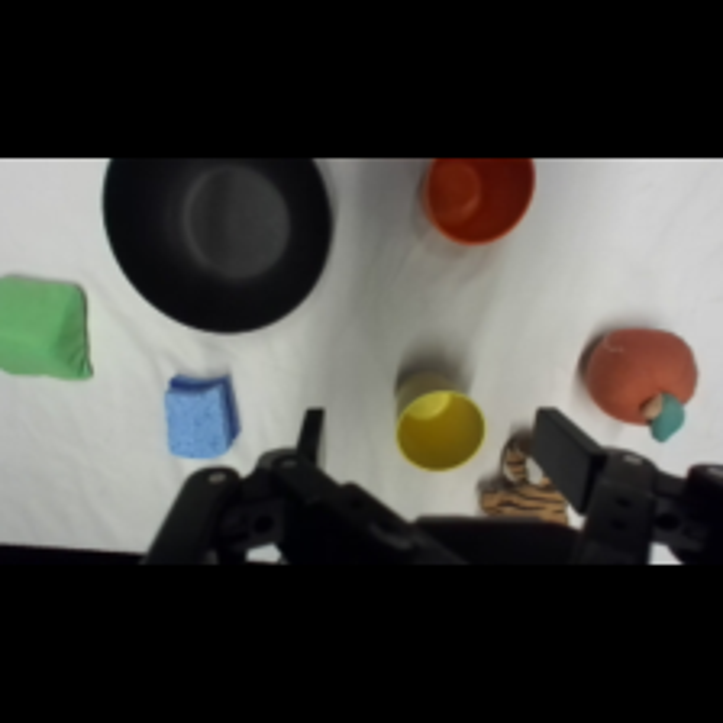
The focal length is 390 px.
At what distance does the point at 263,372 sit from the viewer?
40.6 cm

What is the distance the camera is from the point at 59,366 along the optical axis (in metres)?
0.362

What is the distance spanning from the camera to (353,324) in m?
0.392

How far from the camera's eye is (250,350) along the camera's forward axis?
39.8cm

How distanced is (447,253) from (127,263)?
0.275 meters

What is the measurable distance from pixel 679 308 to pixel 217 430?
47.8 centimetres

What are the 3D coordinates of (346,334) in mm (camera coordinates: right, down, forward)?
(-16, -33, 395)

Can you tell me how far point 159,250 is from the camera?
0.340 metres

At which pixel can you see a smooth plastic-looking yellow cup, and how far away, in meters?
(440,427), 0.401 meters

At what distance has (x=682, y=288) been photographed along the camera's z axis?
388 mm

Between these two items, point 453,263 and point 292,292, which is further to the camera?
point 453,263

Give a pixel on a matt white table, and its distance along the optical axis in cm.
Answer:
(356, 346), 39.9 cm

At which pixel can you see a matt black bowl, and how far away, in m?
(217, 240), 0.362 m

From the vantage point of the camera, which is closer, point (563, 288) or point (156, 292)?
point (156, 292)

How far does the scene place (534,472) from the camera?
393mm

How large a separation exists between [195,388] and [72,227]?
0.183 m

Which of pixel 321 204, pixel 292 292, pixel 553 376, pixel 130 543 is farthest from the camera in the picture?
pixel 130 543

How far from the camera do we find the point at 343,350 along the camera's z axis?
40.0 centimetres

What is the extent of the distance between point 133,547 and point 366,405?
0.338 meters

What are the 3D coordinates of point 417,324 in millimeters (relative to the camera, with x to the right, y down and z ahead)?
(55, -42, 393)
